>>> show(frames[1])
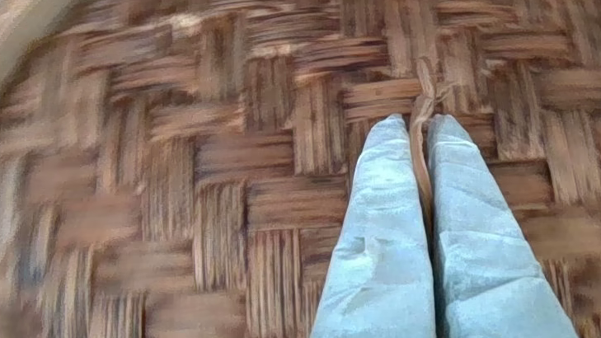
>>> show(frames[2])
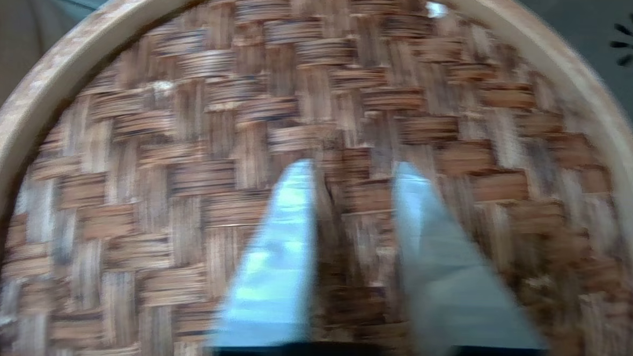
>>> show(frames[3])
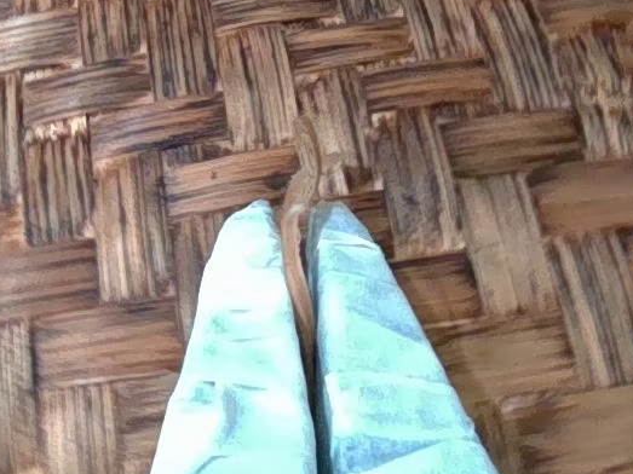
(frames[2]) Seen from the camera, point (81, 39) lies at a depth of 0.153 metres.
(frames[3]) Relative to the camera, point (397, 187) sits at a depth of 0.155 metres.
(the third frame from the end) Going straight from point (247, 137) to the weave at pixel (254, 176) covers 0.012 metres.
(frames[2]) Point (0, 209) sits 0.150 metres from the camera.
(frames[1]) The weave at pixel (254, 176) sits 0.156 metres from the camera.
